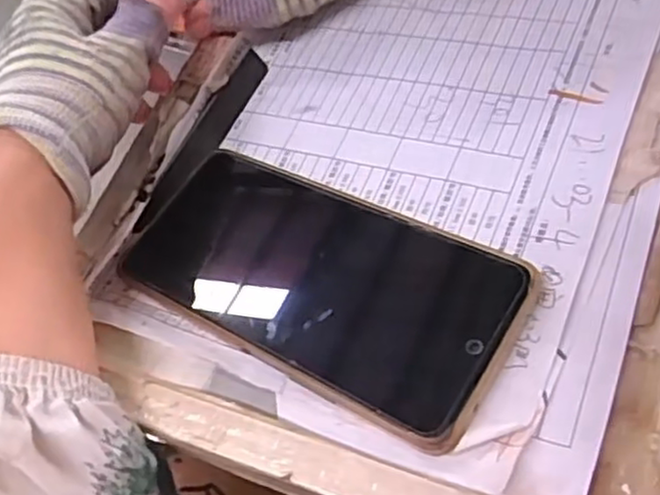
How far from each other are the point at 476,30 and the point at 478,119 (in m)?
0.056

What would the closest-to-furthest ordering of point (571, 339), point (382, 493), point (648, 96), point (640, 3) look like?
point (382, 493), point (571, 339), point (648, 96), point (640, 3)

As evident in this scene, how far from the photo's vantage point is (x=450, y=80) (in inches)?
12.71

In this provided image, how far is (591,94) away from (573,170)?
1.61 inches

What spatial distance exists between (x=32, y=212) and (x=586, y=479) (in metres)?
0.241

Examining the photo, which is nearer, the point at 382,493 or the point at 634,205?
the point at 382,493

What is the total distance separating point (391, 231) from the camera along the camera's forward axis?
0.942ft

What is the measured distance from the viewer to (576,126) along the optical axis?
290 mm

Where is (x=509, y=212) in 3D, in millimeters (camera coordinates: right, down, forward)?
(71, -14, 278)

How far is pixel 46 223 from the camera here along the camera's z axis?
0.305 m

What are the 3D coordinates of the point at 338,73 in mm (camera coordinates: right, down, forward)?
(4, -86, 347)

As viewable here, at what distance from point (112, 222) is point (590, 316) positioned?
0.202 m

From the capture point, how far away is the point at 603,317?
244 millimetres

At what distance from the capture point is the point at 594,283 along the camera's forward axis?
0.822 feet

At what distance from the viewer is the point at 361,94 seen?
0.334 meters

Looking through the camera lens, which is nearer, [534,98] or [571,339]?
[571,339]

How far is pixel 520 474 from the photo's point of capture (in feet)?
0.730

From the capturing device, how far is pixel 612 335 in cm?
24.0

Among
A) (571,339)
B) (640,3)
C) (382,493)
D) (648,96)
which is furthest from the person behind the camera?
(640,3)

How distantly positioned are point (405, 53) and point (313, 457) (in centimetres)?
19.9

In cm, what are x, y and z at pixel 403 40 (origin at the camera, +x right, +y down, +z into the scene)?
(3.6, -10.1, 34.5)

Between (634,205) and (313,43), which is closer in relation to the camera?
(634,205)

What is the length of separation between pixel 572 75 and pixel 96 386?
0.232 metres
